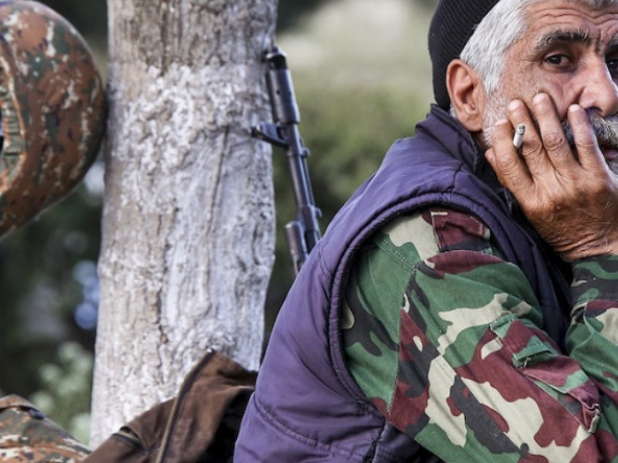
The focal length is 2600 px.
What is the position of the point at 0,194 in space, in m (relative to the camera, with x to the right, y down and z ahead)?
(-0.88, -0.10, 7.43)

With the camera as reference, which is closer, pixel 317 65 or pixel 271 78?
pixel 271 78

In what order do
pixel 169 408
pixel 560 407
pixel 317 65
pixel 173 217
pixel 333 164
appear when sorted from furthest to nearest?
pixel 317 65 → pixel 333 164 → pixel 173 217 → pixel 169 408 → pixel 560 407

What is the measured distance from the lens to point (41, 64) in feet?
24.4

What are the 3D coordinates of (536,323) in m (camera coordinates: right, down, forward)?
(0.42, 0.17, 4.85)

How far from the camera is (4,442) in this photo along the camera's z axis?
678 cm

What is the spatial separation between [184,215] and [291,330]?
2729 mm

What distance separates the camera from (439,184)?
4.98 metres

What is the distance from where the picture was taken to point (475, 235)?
194 inches

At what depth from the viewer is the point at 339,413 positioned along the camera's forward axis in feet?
16.3

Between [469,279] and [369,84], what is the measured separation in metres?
11.2

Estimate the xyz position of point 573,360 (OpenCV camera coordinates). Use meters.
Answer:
(0.48, 0.23, 4.68)

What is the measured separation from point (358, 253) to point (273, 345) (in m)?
0.39

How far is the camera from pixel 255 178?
26.4ft

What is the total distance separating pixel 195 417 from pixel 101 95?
1.63m

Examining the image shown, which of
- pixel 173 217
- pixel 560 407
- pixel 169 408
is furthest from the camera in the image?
pixel 173 217

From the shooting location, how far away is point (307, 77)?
16.0m

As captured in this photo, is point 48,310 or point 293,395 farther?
point 48,310

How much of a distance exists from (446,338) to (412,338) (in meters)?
0.09

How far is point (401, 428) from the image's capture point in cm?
480

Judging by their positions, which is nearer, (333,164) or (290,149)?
(290,149)

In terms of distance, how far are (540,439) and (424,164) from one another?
869mm

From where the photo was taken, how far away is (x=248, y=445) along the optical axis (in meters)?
5.20
